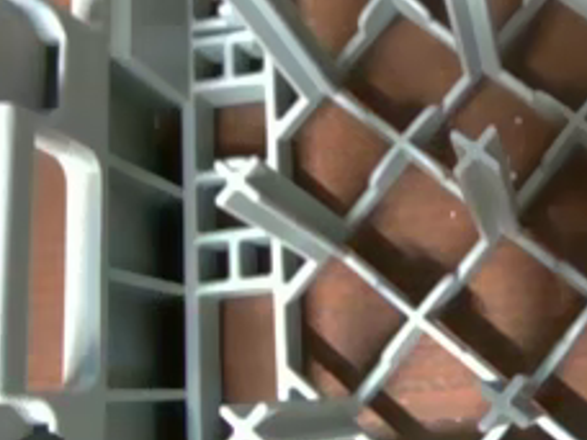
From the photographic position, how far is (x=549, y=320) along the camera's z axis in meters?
0.250

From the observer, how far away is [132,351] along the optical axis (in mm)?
248

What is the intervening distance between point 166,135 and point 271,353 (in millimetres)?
77

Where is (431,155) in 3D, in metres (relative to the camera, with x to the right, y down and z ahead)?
(0.045, -0.021, 0.269)

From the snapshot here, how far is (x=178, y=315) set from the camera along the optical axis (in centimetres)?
27.7

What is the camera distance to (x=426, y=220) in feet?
0.882

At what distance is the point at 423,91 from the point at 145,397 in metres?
0.127

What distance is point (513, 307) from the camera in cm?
25.5

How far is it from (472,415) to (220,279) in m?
0.092

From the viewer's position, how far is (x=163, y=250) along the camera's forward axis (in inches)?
10.79

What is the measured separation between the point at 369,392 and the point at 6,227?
11.0 centimetres

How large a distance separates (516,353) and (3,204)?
0.485 feet

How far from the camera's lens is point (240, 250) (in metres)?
0.270

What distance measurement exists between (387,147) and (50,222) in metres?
0.119

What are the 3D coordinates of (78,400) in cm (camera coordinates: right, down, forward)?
(-4.9, 4.3, 21.6)

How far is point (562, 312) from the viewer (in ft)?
0.818

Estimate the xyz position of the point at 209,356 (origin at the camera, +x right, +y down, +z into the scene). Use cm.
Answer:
(-2.4, 4.2, 27.1)

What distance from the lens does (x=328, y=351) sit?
0.271m
